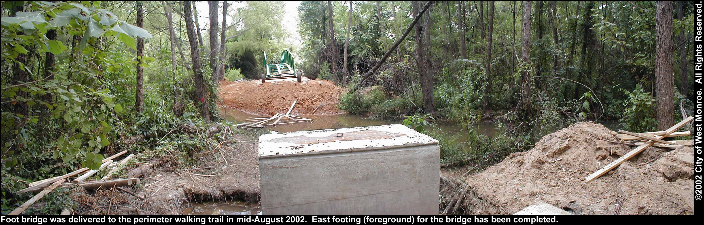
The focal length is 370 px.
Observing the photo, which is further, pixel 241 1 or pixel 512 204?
pixel 241 1

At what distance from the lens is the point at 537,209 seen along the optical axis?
10.2 ft

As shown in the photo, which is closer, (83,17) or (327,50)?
(83,17)

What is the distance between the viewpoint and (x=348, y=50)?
20.3m

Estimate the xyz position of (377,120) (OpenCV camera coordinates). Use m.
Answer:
(0.82, 0.26, 11.86)

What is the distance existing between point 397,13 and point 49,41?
16.7m

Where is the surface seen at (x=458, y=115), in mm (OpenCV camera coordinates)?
(2511, 74, 8664)

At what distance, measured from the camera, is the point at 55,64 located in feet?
13.8

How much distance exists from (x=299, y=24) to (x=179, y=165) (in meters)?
17.4

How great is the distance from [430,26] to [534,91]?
775cm

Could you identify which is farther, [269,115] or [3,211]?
[269,115]

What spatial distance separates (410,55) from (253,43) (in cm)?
1452

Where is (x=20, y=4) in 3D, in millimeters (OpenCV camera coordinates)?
(-2101, -683, 2334)

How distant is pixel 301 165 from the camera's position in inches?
118

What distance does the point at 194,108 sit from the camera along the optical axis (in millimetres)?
7672

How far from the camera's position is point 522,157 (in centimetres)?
505

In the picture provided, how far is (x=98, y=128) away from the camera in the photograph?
13.3ft

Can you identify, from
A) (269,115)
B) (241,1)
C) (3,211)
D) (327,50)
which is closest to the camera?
(3,211)

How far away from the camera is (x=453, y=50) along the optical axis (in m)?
13.5

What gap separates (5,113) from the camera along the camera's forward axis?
302 cm

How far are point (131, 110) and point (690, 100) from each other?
12.6 metres

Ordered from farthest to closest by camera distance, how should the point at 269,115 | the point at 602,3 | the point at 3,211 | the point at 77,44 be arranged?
the point at 269,115 → the point at 602,3 → the point at 77,44 → the point at 3,211

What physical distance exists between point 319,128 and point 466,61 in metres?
4.58
